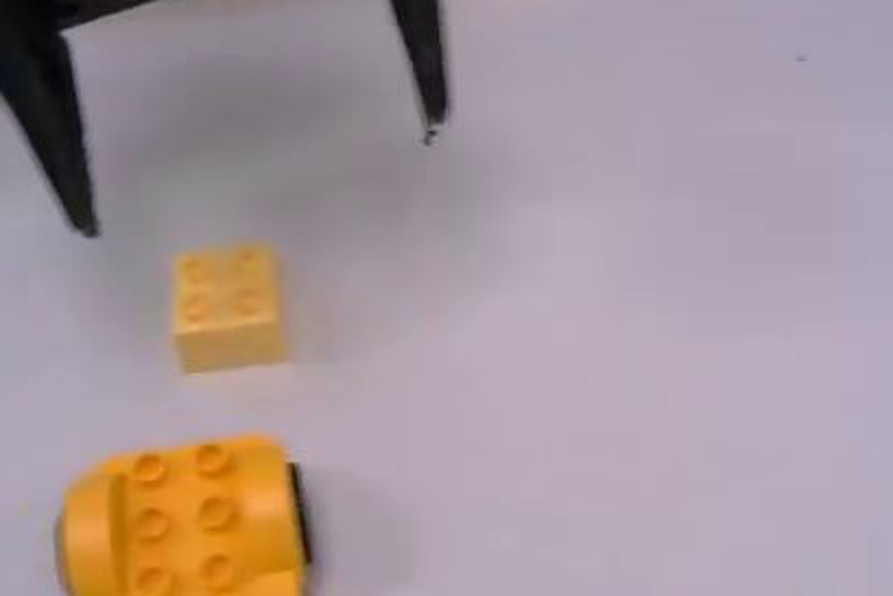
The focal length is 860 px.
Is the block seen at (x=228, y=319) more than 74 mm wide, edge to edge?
Nope
